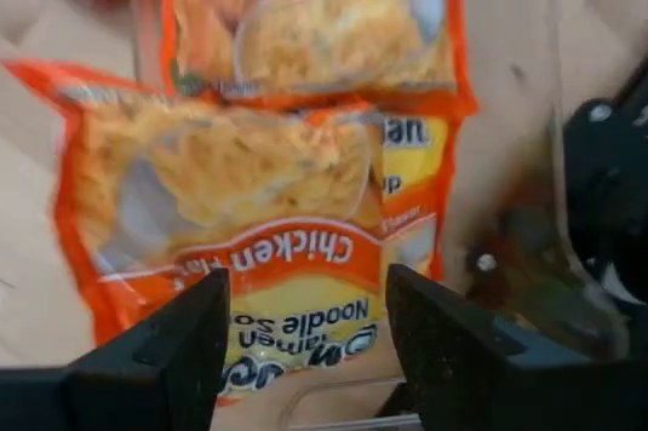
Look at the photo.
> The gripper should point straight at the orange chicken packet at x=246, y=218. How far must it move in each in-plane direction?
1.9 centimeters to the left, then 0.7 centimeters up
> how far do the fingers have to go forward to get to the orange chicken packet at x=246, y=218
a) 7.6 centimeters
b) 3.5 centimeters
b)
